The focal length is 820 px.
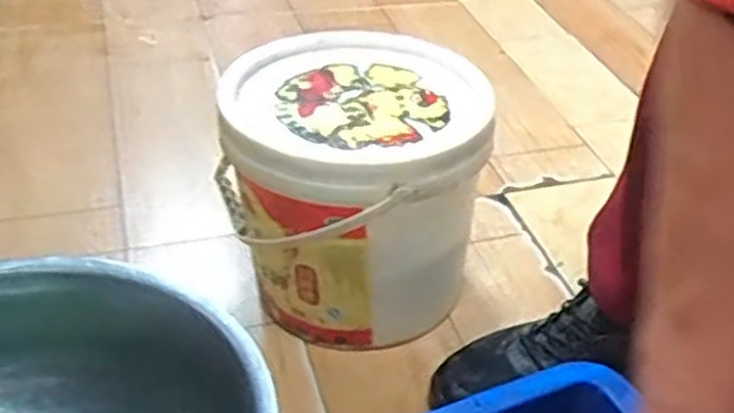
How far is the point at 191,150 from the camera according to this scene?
110.4cm

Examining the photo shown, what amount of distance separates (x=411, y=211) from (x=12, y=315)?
33.3 cm

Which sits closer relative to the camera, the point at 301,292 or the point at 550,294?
the point at 301,292

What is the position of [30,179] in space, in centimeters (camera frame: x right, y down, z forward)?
(-38.5, -2.9, 102.9)

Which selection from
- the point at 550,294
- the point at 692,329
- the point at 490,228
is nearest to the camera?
the point at 692,329

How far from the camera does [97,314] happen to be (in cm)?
73.1

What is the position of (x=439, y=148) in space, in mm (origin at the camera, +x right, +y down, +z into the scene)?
(62, -48, 684)

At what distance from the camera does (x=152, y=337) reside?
29.10 inches

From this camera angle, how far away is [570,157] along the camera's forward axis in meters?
1.094

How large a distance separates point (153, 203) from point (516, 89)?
582 millimetres

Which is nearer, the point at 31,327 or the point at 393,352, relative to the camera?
the point at 31,327

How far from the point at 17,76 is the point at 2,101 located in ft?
0.215

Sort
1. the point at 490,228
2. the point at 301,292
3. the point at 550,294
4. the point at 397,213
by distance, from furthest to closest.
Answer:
the point at 490,228 → the point at 550,294 → the point at 301,292 → the point at 397,213

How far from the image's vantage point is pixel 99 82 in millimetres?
1226

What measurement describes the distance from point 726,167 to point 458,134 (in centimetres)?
43.8

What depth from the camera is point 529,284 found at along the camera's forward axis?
2.904 ft

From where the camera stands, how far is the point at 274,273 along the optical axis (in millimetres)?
765

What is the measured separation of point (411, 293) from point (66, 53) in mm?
790

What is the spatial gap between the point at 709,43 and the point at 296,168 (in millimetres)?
447

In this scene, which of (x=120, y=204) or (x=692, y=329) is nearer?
(x=692, y=329)

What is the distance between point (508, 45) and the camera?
1.379m

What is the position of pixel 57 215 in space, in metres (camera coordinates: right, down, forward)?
(-0.340, 0.012, 0.981)

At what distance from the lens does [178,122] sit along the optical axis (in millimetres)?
1164
